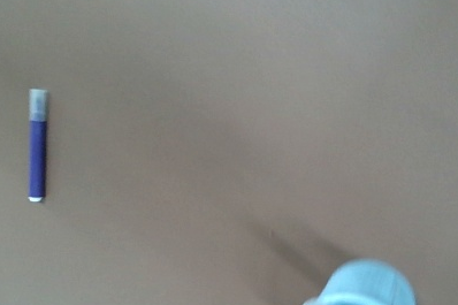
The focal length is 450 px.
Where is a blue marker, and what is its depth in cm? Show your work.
Pixel: (39, 96)
Endpoints: (36, 202), (39, 90)
Apparent size = √((39 - 36)² + (202 - 90)²) = 112 px
True size ≈ 13.0 cm
Distance = focal length × true size / apparent size = 450 × 13.0 / 112 = 52.2 cm
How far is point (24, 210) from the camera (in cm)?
55.6
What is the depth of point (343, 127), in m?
0.382
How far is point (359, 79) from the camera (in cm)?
36.9
